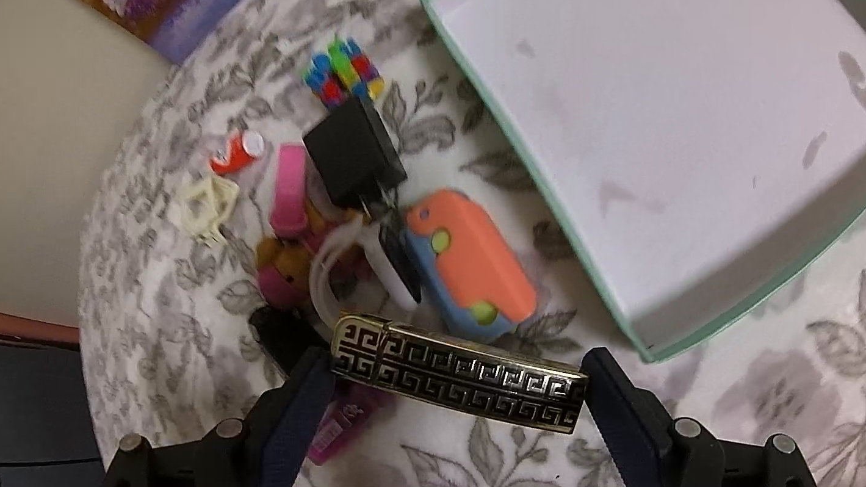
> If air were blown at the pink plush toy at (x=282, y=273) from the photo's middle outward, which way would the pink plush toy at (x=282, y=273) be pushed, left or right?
left
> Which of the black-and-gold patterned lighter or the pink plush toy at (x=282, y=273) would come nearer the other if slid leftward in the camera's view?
the black-and-gold patterned lighter
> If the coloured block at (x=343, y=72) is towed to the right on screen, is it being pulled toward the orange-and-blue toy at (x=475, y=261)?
yes
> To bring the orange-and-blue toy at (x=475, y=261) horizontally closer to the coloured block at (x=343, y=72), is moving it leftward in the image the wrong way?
no
